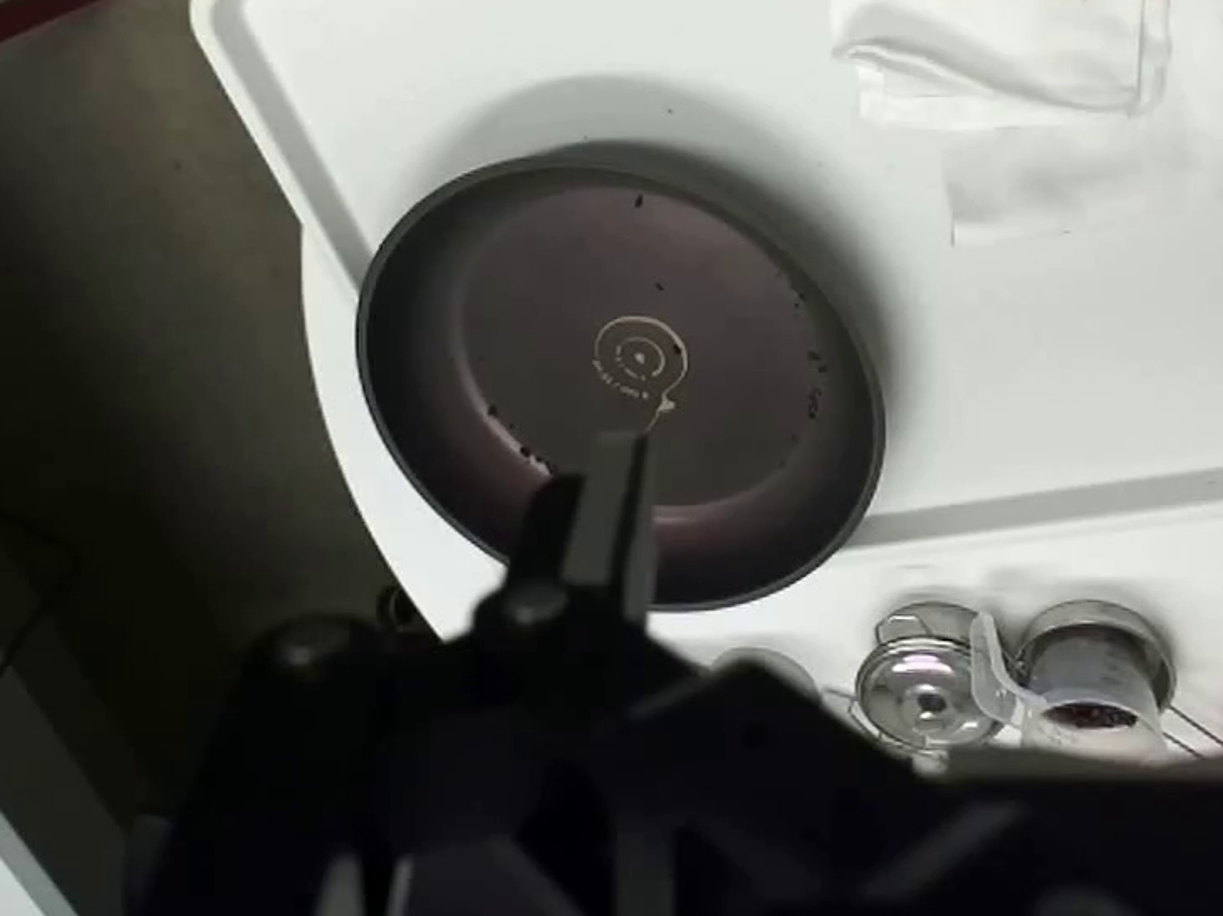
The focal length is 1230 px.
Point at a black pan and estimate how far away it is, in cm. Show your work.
Pixel: (584, 307)
Endpoints: (363, 291), (880, 453)
Size in the image = sqrt((880 - 363)**2 + (453 - 291)**2) = 542 px
Real size ~ 31.1 cm
Depth = focal length * real size / size in the image = 1230 * 31.1 / 542 = 70.6 cm
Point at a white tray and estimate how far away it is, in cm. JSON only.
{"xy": [1143, 366], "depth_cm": 68.3}
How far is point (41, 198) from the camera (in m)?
1.723
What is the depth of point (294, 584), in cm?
205.8
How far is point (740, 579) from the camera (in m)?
0.764
